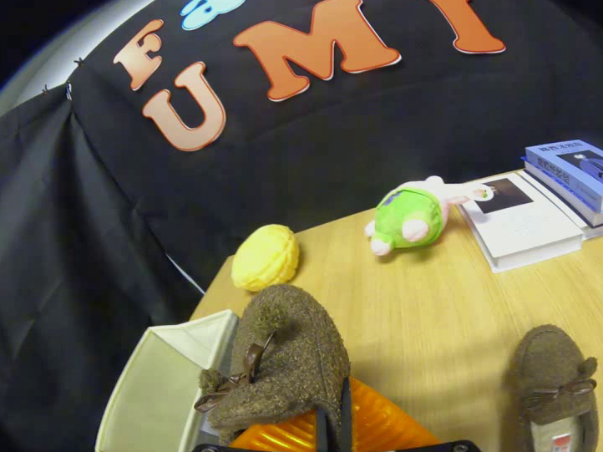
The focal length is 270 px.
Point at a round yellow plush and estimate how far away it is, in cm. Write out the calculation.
Location: (266, 254)
Edge pixels: (234, 258), (298, 258)
Apparent size = 298 − 234 = 64 px
Physical size ≈ 13.6 cm
Depth = focal length × physical size ÷ apparent size = 270 × 13.6 ÷ 64 = 57.4 cm
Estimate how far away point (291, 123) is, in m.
0.609
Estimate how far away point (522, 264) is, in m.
0.333
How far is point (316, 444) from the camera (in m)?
0.079
